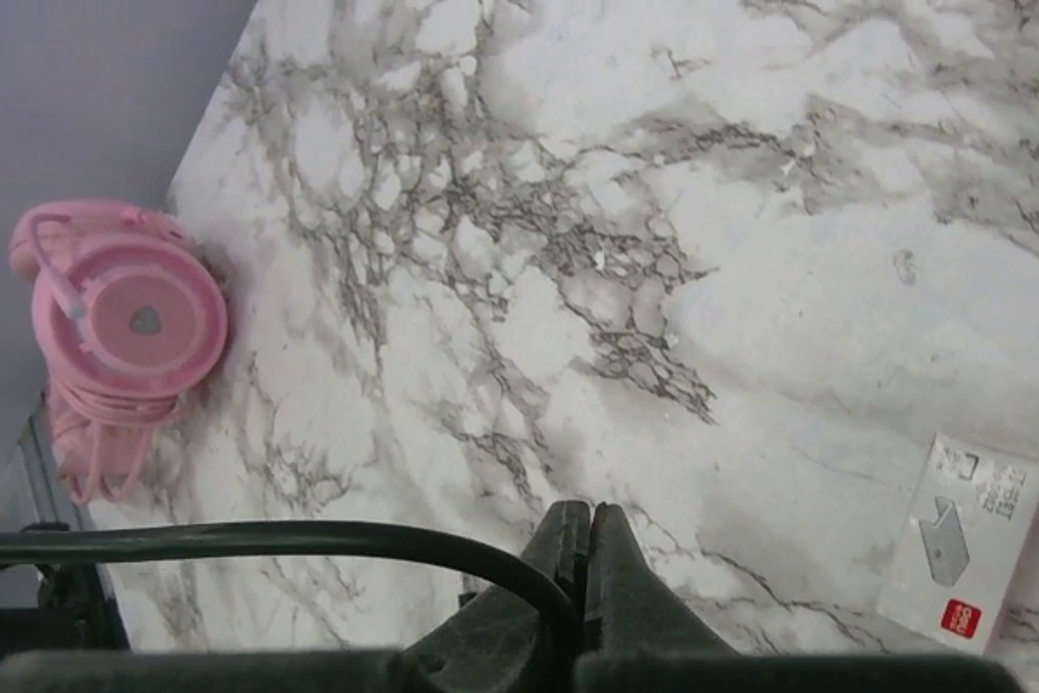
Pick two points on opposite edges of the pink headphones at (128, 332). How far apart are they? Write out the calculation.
Real span ≈ 15.3 cm
Opposite edges: (98, 200), (152, 436)
Span in the image = √((152 − 98)² + (436 − 200)²) = 242 px
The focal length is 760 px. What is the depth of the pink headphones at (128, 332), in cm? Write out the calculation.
Distance = focal length × real span ÷ span in the image = 760 × 15.3 ÷ 242 = 48.0 cm
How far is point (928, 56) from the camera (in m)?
0.251
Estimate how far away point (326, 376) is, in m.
0.427
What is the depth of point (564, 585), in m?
0.099
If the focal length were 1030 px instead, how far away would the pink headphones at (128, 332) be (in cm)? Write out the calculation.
Distance = focal length × real span ÷ span in the image = 1030 × 15.3 ÷ 242 = 65.1 cm
